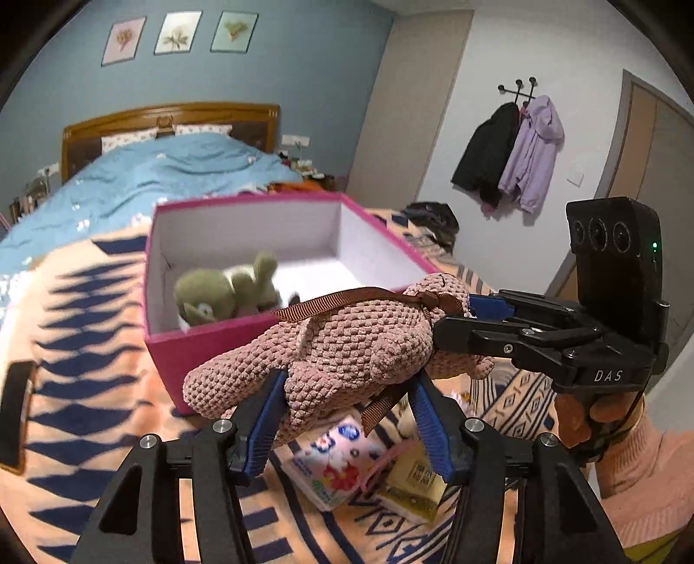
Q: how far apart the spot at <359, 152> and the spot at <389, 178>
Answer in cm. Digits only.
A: 49
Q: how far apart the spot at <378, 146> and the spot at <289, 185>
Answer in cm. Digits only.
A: 170
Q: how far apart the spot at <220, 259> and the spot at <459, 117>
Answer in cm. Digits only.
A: 185
